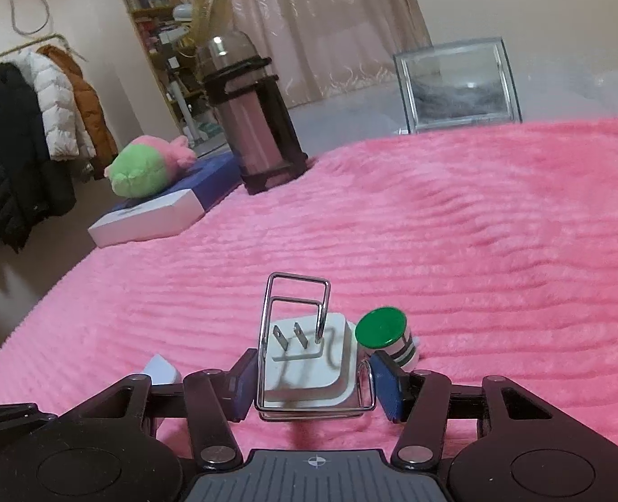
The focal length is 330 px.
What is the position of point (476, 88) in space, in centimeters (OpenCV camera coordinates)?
(29.3, -29.6, 49.6)

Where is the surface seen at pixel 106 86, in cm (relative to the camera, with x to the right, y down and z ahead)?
(-103.6, -86.6, 135.0)

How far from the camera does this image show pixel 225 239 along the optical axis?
44.3 centimetres

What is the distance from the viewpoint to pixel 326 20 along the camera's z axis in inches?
62.66

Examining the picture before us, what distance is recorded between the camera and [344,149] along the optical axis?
0.551 meters

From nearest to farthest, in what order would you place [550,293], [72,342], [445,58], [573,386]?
[573,386] → [550,293] → [72,342] → [445,58]

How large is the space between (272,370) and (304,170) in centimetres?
43.8

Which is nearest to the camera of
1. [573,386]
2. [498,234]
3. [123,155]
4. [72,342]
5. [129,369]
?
[573,386]

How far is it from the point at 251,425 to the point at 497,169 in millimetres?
335

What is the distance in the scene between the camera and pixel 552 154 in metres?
0.311

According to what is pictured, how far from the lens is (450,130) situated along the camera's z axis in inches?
18.97

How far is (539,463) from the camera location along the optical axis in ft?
0.141

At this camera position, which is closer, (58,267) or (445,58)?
(445,58)

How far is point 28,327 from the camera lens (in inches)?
18.95

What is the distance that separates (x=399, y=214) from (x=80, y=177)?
1191mm

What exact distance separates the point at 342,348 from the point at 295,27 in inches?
79.47

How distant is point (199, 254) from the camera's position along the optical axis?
0.437 m

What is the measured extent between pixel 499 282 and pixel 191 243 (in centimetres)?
41.1

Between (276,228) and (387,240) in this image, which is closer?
(387,240)

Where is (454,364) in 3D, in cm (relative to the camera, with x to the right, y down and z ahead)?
(8.1, 6.2, 16.8)

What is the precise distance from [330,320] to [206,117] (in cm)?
206.1

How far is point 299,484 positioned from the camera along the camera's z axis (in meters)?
0.046

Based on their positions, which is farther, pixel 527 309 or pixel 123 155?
pixel 123 155
